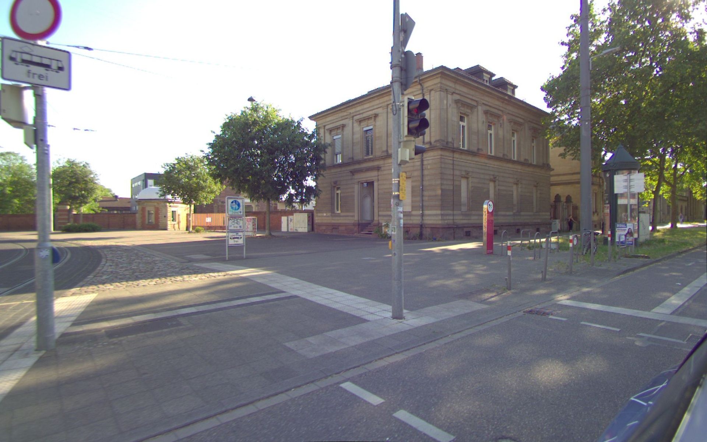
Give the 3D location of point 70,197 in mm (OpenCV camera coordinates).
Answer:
(-28837, -1962, 37855)

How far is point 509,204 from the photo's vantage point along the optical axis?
1052 inches

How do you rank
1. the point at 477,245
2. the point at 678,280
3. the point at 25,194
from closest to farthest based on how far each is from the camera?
the point at 678,280 < the point at 477,245 < the point at 25,194

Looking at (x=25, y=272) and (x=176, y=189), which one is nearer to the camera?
(x=25, y=272)

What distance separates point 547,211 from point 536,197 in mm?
1732

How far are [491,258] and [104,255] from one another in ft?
49.2

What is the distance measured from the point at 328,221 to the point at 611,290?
23.4 meters

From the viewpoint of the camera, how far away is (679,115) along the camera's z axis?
79.2 ft

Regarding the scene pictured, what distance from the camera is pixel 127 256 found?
14.4 metres

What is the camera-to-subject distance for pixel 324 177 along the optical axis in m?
30.2

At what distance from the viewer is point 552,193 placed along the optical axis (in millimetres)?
38443

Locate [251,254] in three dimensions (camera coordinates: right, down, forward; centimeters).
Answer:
(-393, 147, 1482)

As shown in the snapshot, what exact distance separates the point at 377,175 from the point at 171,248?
13653mm

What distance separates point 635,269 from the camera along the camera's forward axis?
10934 millimetres

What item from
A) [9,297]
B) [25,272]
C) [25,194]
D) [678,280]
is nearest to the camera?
[9,297]

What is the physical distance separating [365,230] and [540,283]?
1899 cm

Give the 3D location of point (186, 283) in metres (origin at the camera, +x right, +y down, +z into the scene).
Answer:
(-3.53, 1.38, 7.93)

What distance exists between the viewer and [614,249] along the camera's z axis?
15.5 m

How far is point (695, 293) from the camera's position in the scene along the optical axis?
24.6ft

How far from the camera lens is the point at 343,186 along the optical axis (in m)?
28.4

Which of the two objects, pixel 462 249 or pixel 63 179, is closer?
pixel 462 249

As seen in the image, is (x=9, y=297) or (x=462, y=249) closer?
(x=9, y=297)

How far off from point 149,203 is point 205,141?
77.2 feet
